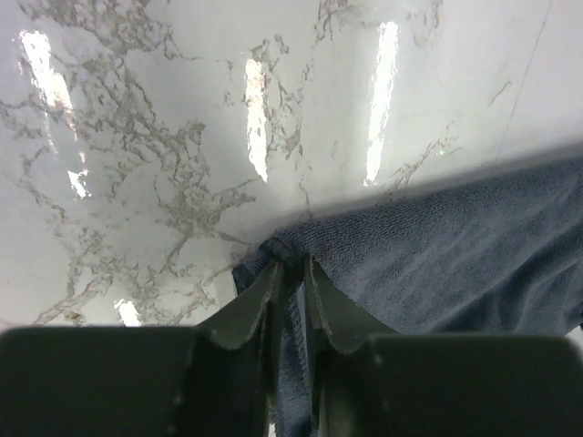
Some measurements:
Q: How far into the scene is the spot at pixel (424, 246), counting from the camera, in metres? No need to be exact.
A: 0.17 metres.
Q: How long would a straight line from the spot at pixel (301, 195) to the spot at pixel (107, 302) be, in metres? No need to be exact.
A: 0.09 metres.
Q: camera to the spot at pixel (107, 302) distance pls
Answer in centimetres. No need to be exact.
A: 14 centimetres.
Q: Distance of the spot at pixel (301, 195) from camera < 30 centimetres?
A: Yes.
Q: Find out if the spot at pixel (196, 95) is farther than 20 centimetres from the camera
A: No.
